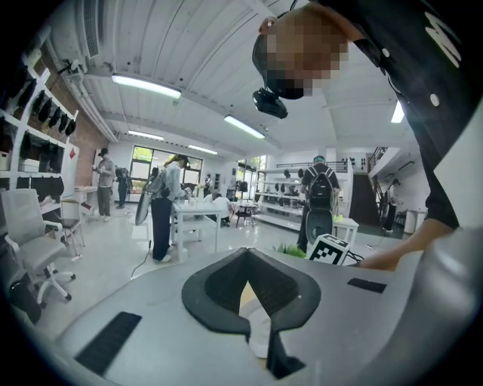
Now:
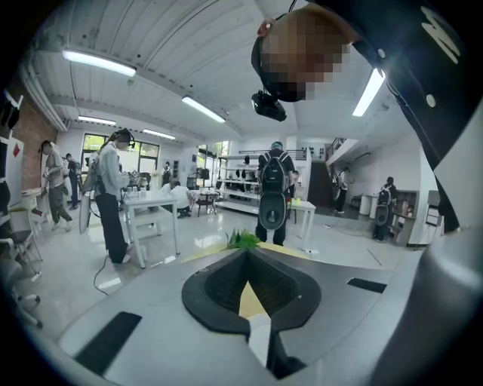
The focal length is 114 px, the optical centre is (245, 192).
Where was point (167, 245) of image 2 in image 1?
[206, 250]
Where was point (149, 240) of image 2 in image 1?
[190, 245]
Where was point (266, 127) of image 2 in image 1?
[304, 140]
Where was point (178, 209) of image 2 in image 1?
[221, 219]
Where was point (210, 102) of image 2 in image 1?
[250, 120]
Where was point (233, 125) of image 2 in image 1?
[272, 140]
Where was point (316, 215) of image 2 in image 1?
[359, 234]
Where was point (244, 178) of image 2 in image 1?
[283, 192]
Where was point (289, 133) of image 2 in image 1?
[328, 145]
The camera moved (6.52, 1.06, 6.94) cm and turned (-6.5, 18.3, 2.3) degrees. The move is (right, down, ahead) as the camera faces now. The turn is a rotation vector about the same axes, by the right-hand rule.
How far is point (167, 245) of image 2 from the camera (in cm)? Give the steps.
In image 1: (206, 250)
Lens distortion: too large to triangulate
Estimated depth: about 143.0 cm
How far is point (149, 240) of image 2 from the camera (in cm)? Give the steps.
In image 1: (190, 245)
Lens distortion: too large to triangulate
Estimated depth: about 140.3 cm
